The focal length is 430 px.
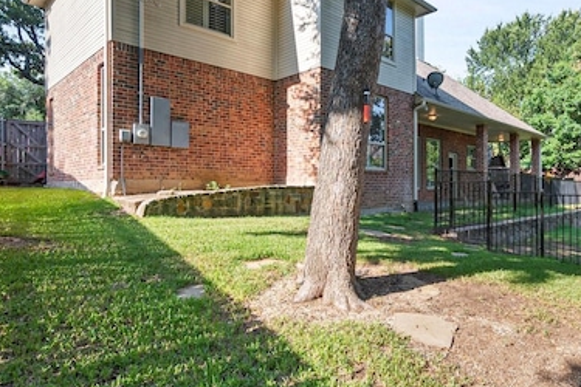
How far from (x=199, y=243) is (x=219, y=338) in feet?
8.58

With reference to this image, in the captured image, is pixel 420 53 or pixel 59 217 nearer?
pixel 59 217

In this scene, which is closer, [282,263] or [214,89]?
[282,263]

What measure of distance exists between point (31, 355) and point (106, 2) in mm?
7949

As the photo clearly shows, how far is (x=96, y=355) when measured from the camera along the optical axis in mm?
2679

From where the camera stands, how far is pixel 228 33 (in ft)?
33.3

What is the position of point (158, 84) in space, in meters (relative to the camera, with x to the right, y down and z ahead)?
(-2.53, -2.20, 9.11)

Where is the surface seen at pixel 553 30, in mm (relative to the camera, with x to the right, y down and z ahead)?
(23367, -14548, 34077)

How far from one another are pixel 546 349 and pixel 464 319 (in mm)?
619

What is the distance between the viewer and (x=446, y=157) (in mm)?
15839

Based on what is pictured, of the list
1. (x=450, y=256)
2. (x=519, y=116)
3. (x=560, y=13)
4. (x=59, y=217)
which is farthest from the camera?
(x=560, y=13)

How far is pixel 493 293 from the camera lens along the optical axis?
383 centimetres

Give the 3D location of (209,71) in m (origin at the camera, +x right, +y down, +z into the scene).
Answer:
(-1.67, -2.68, 9.79)

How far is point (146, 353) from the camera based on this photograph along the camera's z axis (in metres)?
2.70

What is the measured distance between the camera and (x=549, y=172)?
64.3 feet

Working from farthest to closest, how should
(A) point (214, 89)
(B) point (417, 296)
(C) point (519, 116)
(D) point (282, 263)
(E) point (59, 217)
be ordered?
1. (C) point (519, 116)
2. (A) point (214, 89)
3. (E) point (59, 217)
4. (D) point (282, 263)
5. (B) point (417, 296)

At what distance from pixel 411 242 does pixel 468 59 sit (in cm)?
3979

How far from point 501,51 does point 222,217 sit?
128 ft

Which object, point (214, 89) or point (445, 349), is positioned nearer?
point (445, 349)

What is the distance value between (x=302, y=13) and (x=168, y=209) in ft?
18.8

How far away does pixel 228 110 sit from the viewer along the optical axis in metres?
10.1

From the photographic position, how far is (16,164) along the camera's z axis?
656 inches

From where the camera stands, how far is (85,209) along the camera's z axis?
25.0ft
